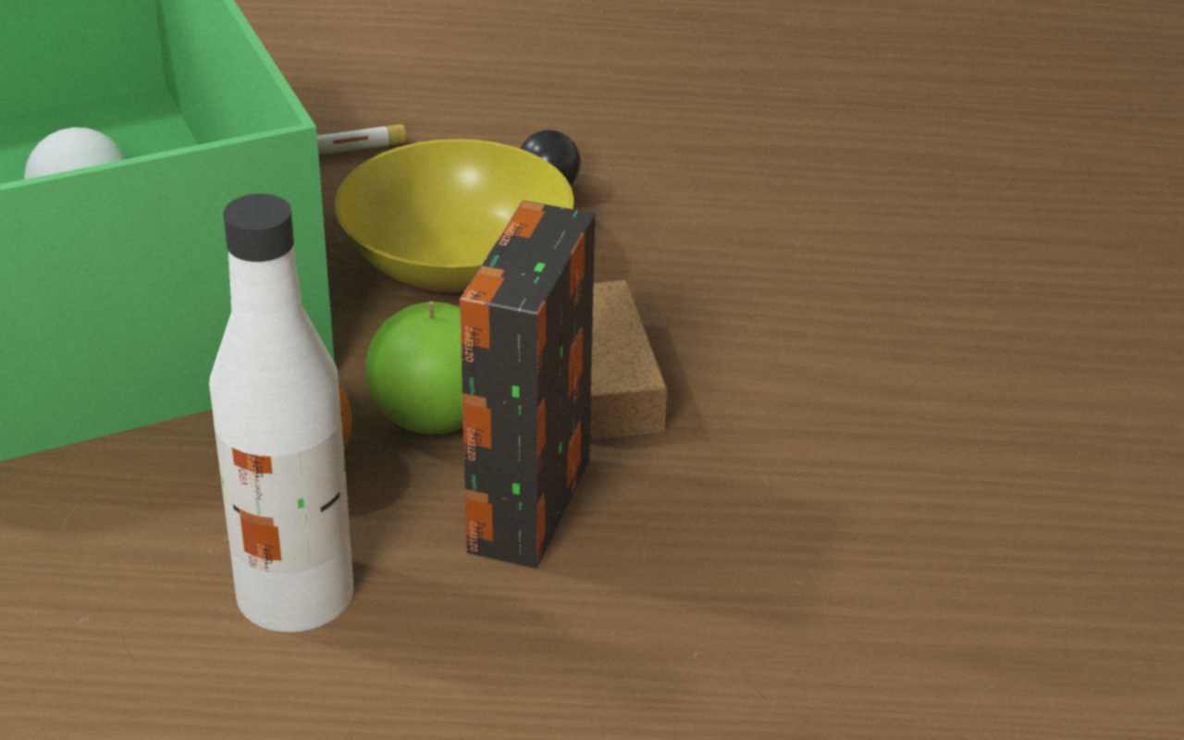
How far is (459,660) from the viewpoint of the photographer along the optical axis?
0.973 meters

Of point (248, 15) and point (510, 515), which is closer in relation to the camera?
point (510, 515)

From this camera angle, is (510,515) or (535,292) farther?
(510,515)

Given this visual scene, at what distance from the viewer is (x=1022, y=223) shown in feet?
4.269

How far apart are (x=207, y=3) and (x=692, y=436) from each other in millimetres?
406

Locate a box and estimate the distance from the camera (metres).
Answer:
(527, 381), 0.953 metres

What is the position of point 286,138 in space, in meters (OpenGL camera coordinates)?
(-0.163, 0.124, -1.047)

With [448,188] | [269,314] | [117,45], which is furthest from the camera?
[117,45]

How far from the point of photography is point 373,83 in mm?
1435

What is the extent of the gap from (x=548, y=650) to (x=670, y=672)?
62 millimetres

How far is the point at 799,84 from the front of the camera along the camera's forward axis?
4.743 ft

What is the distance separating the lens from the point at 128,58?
54.93 inches

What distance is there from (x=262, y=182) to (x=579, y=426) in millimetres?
215

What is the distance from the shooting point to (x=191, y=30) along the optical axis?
4.204ft

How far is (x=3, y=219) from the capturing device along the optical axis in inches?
39.55

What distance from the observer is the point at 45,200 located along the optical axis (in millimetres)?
1008

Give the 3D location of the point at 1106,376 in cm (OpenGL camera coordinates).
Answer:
(30.6, -0.4, -116.9)

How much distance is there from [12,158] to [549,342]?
547 mm

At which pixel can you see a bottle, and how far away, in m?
(278, 433), 0.910 m
